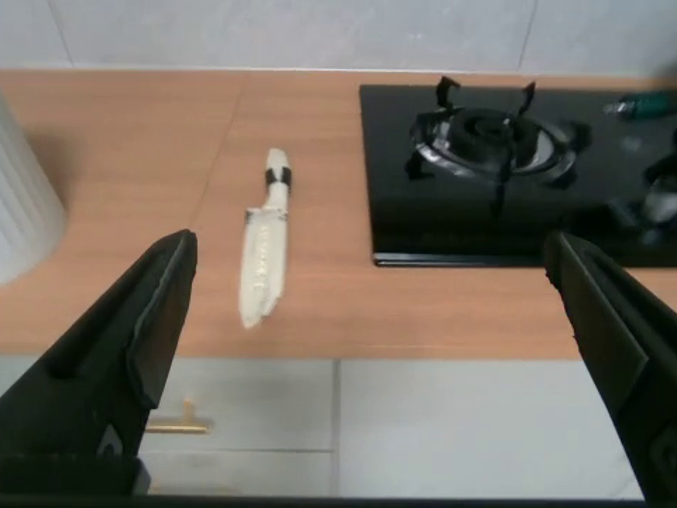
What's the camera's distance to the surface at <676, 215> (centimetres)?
51.5 cm

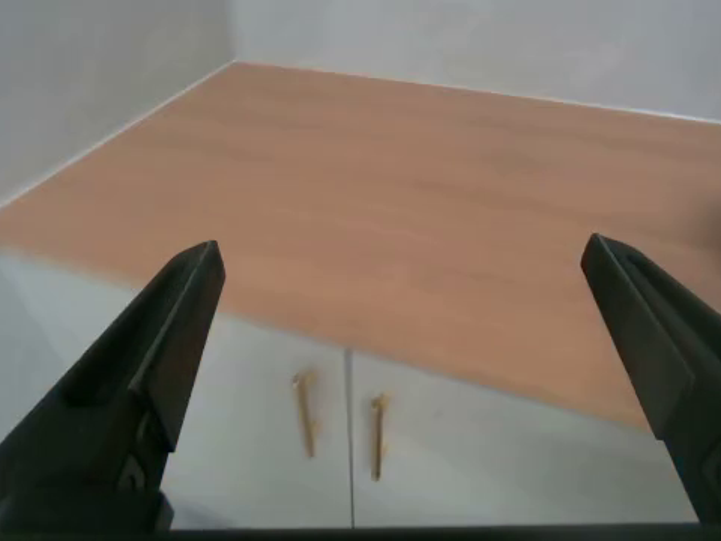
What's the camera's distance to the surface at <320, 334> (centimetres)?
40.0 cm

